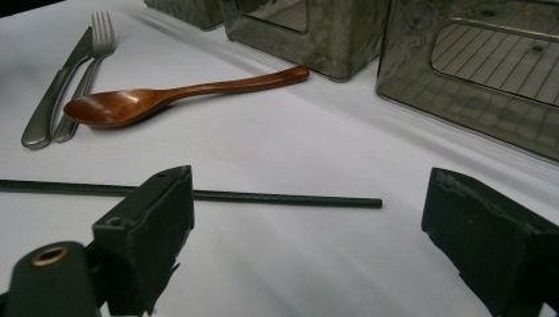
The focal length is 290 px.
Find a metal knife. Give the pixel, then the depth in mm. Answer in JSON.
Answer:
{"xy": [57, 85], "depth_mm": 259}

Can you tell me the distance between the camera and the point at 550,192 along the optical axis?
0.459ft

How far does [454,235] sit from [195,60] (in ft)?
0.86

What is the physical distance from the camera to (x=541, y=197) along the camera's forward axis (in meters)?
0.14

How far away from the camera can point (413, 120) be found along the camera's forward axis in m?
0.18

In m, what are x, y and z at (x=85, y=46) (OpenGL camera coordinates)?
(-0.215, 0.123, -0.314)

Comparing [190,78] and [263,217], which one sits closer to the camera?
[263,217]

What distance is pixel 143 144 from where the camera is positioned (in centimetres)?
19.8

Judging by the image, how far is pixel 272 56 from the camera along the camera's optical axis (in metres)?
0.26

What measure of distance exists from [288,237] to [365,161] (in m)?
0.06

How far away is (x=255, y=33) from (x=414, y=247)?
22.0 centimetres

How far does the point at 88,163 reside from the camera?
0.19m

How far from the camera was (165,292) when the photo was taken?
127 mm

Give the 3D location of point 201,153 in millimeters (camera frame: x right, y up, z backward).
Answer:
(-51, 3, -186)

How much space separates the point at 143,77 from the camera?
0.866 feet

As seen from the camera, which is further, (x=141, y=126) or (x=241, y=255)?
(x=141, y=126)

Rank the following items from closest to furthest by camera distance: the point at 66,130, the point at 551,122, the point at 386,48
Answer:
the point at 551,122, the point at 386,48, the point at 66,130

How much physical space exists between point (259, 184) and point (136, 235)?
0.345 feet
